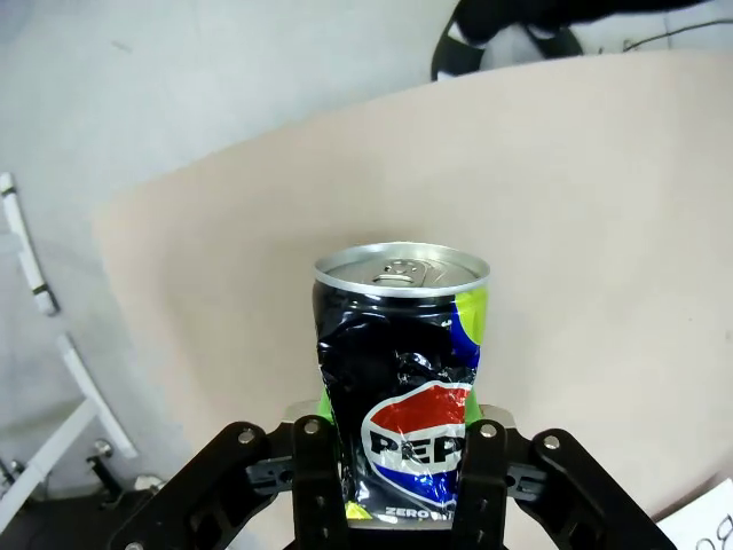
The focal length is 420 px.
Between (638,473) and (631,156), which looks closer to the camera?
(631,156)

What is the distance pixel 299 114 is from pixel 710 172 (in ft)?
2.94

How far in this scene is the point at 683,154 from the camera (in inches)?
6.20

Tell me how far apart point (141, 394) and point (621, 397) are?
1275mm

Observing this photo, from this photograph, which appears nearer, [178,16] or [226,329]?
[226,329]

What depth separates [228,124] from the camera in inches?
36.25

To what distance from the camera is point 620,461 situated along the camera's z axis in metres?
0.21

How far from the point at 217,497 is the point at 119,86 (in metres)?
1.16

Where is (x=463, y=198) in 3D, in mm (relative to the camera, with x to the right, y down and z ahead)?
(39, -34, 164)

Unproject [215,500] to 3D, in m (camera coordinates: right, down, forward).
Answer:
(-0.037, 0.054, 0.089)

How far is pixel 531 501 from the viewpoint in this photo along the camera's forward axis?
0.326 feet

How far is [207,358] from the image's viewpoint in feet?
0.60

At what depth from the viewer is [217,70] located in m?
0.88

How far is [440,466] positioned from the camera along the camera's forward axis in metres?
0.11

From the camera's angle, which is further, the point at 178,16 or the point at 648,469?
the point at 178,16

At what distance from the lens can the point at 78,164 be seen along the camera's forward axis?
93.1 centimetres

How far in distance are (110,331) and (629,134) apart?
128.2cm

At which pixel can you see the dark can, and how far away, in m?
(400, 377), 0.105 m
